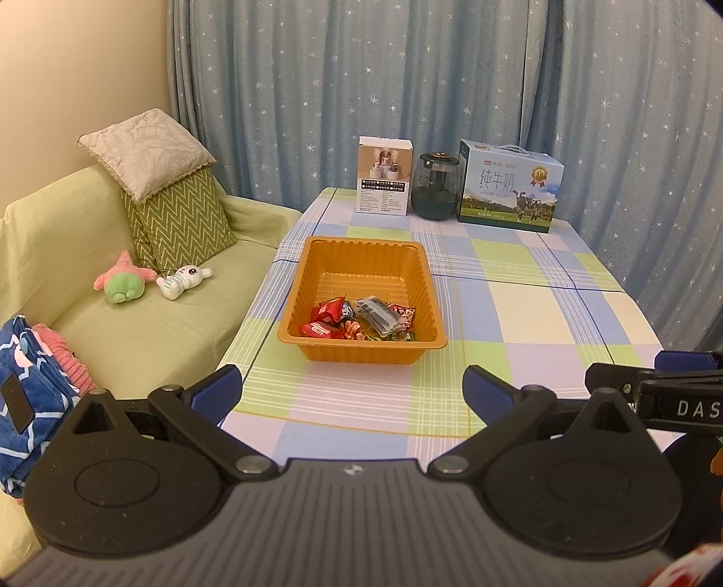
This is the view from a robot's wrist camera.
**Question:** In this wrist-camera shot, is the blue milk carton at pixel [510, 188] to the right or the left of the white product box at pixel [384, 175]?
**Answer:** Right

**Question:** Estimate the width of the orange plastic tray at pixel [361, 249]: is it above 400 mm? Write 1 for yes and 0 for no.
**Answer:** 0

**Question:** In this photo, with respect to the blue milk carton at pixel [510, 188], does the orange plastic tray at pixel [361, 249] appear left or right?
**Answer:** Left

